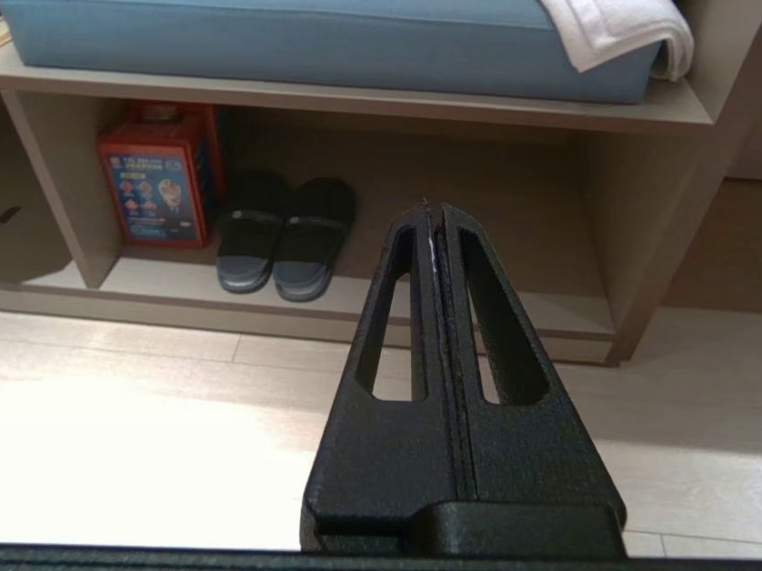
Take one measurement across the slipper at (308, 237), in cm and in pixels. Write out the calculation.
Physical span ~ 9.5 cm
Opposite edges: (284, 230), (340, 247)
Span in pixels = sqrt((340 - 284)**2 + (247 - 230)**2) = 59 px
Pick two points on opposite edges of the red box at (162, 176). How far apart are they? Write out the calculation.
Physical span ~ 15.5 cm
Opposite edges: (108, 181), (213, 172)
Span in pixels = sqrt((213 - 108)**2 + (181 - 172)**2) = 105 px
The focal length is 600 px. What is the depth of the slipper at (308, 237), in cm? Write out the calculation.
Depth = focal length * physical span / span in pixels = 600 * 9.5 / 59 = 96.6 cm
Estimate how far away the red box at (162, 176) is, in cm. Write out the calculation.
Depth = focal length * physical span / span in pixels = 600 * 15.5 / 105 = 88.6 cm
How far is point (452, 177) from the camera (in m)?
1.12
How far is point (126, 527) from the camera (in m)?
0.72
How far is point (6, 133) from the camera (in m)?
1.18
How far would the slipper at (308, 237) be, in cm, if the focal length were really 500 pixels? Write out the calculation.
Depth = focal length * physical span / span in pixels = 500 * 9.5 / 59 = 80.5 cm
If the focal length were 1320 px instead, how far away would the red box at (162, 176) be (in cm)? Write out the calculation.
Depth = focal length * physical span / span in pixels = 1320 * 15.5 / 105 = 194.9 cm
